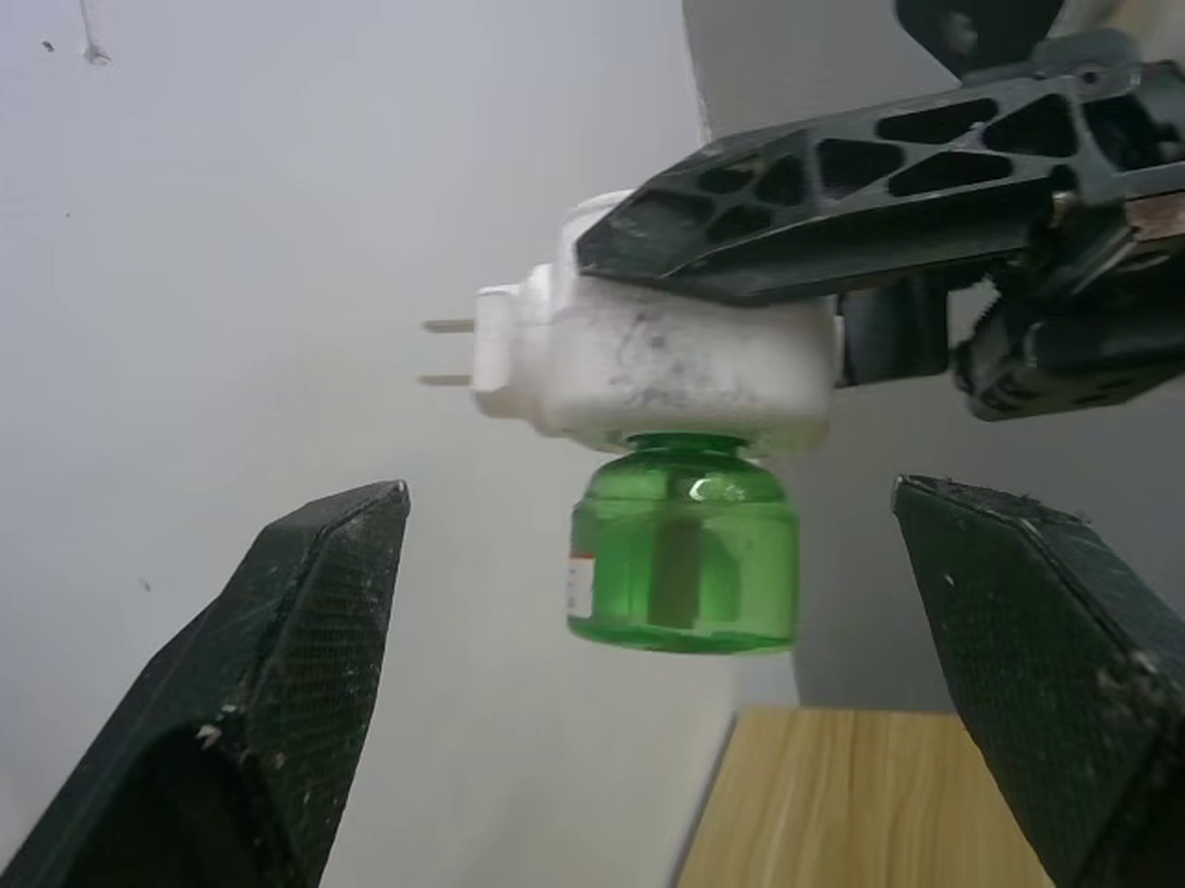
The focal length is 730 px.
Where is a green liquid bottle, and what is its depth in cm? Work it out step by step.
Position in the image: (682, 565)
Opposite edges: (570, 539), (798, 548)
Apparent size = sqrt((798 - 570)^2 + (548 - 539)^2) = 228 px
True size ≈ 3.9 cm
Depth = focal length * true size / apparent size = 730 * 3.9 / 228 = 12.5 cm
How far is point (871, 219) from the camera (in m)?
0.10
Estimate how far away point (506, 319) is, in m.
0.12
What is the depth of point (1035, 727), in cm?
7.1
